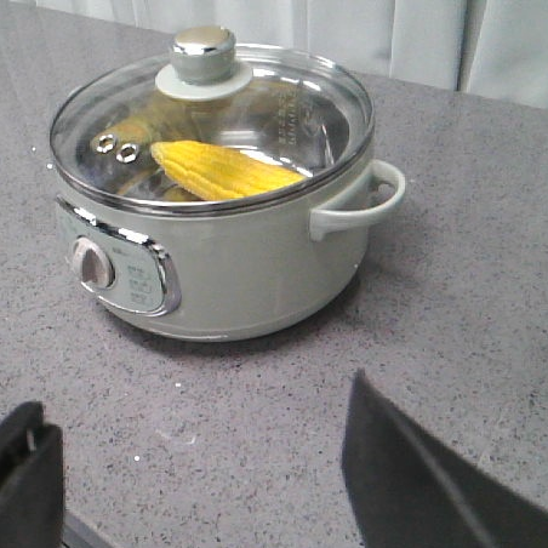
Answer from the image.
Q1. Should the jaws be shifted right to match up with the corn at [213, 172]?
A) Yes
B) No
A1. A) Yes

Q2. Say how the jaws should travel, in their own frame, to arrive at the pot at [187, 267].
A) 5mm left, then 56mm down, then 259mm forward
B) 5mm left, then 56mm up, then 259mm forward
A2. A) 5mm left, then 56mm down, then 259mm forward

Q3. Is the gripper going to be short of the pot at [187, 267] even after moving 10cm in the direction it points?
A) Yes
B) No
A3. A) Yes

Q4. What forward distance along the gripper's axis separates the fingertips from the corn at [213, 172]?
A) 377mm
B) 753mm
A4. A) 377mm

